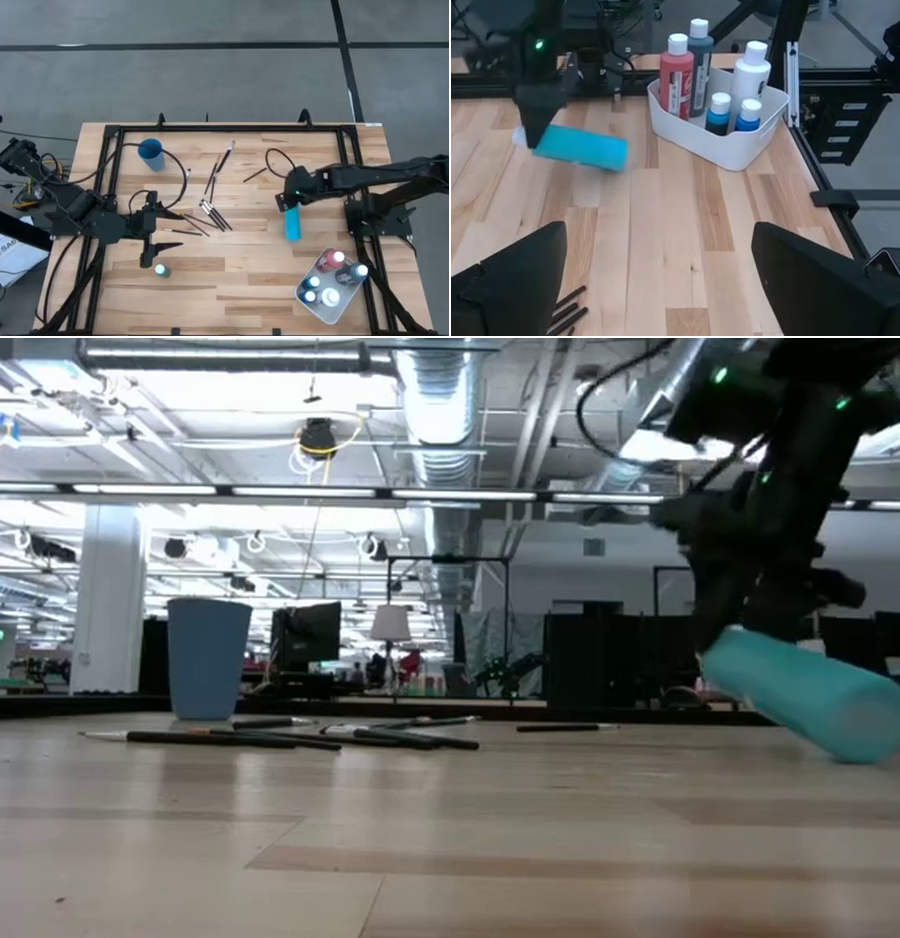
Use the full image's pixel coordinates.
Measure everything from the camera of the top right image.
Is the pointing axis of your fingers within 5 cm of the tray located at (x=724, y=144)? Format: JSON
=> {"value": false}
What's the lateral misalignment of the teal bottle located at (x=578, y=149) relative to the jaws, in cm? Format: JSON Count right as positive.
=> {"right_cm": -8.9}
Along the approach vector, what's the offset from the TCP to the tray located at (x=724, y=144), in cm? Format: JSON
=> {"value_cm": 38.7}
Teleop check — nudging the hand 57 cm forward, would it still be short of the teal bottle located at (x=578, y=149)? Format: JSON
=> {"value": false}
